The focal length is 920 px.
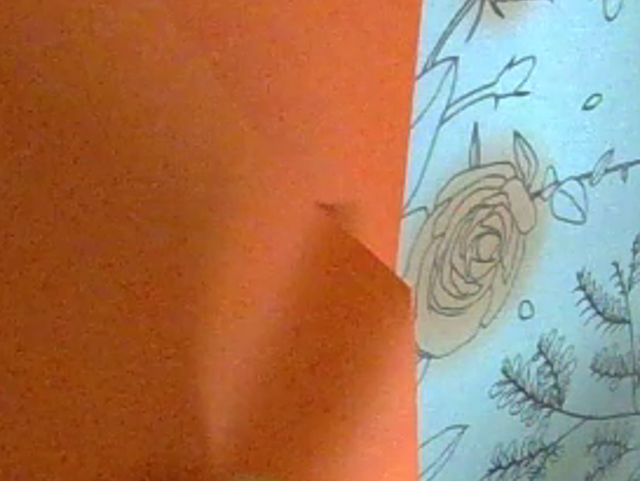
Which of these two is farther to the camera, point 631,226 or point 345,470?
point 631,226

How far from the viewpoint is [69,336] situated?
0.241 ft

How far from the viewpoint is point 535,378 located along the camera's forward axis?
0.473 feet

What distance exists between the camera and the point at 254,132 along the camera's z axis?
0.261 feet

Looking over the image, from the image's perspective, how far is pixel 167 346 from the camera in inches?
3.18

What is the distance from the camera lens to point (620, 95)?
0.431 feet

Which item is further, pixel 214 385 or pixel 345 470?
pixel 345 470

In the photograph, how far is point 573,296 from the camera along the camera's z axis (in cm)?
14.4

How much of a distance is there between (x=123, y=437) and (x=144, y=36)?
0.036 m

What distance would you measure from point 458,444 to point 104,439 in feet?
0.220

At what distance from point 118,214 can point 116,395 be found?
17 mm

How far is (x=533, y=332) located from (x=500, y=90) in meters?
0.043

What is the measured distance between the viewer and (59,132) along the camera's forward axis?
66mm

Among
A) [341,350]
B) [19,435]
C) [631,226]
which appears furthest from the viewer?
[631,226]

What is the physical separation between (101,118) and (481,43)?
0.051 metres

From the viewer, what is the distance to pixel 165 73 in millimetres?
70

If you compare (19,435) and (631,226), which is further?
(631,226)

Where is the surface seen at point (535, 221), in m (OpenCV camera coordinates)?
(0.028, -0.003, 0.127)

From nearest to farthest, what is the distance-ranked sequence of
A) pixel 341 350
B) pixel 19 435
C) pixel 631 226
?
pixel 19 435, pixel 341 350, pixel 631 226

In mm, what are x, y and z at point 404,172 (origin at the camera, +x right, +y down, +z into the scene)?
(9, -7, 100)

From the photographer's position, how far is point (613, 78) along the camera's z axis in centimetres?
12.8

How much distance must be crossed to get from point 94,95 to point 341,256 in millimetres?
34

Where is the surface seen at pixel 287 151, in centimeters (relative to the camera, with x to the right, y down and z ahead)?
(-0.3, -0.8, 8.4)
